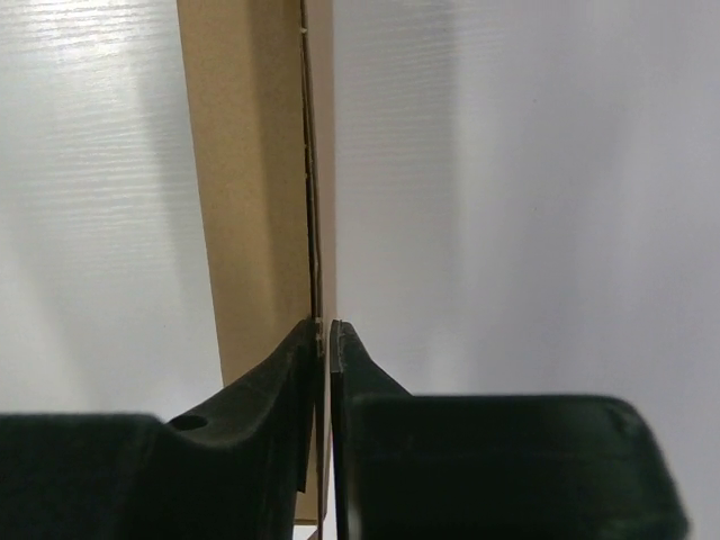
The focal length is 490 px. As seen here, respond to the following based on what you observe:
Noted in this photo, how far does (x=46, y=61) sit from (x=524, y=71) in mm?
234

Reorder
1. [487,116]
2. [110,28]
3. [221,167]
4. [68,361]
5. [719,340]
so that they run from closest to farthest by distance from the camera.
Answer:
[221,167], [110,28], [487,116], [68,361], [719,340]

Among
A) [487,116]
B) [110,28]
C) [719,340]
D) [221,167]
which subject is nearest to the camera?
[221,167]

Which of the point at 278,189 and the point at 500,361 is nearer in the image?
the point at 278,189

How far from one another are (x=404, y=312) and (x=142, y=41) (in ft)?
0.655

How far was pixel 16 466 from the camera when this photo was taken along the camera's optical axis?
0.030 metres

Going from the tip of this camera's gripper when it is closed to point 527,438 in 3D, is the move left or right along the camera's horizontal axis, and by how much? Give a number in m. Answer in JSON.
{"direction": "right", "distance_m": 0.022}

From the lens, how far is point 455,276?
291mm

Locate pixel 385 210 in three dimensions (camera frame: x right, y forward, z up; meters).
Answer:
(0.014, 0.271, 0.033)

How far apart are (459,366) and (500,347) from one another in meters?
0.028

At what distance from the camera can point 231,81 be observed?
12.6cm

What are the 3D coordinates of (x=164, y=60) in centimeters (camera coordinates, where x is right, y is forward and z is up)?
(-9.4, 22.9, 10.1)

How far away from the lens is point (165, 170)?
0.819ft

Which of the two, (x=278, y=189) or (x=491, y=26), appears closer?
(x=278, y=189)

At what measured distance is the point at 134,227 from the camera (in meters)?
0.260

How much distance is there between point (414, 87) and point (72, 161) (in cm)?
17.8

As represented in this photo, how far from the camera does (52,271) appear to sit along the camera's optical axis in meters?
0.264

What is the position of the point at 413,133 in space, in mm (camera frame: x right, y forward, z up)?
(28, 256, 72)

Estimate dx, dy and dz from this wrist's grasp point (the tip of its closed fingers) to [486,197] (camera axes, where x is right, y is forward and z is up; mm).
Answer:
(81, 125, 58)

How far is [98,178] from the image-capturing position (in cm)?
24.7

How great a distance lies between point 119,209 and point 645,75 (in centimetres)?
28.6

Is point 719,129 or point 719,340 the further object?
point 719,340

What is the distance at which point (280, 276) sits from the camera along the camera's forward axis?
0.146 metres

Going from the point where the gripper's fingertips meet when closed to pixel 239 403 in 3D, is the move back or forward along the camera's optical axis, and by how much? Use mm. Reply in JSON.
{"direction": "back", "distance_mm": 68}

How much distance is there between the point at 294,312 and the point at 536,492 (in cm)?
12.4

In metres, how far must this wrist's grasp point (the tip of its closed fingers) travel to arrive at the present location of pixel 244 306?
0.026

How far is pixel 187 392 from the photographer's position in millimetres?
304
